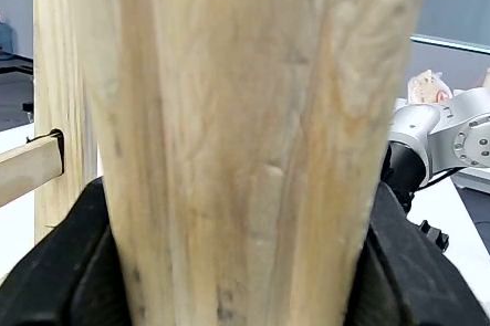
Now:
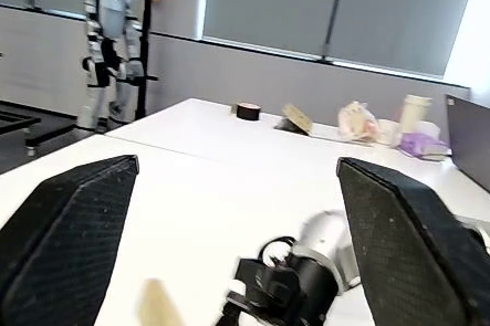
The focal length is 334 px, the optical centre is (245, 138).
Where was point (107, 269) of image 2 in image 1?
on the gripper
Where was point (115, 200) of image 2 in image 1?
on the gripper
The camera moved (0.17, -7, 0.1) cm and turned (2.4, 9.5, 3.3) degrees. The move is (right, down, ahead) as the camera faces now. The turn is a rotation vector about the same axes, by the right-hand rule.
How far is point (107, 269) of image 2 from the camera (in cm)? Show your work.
Match in image 1: it moves with the camera, so can't triangulate
Depth ≈ 8.1 cm
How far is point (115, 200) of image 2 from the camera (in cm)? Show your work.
Match in image 1: it moves with the camera, so can't triangulate
Depth ≈ 8.5 cm
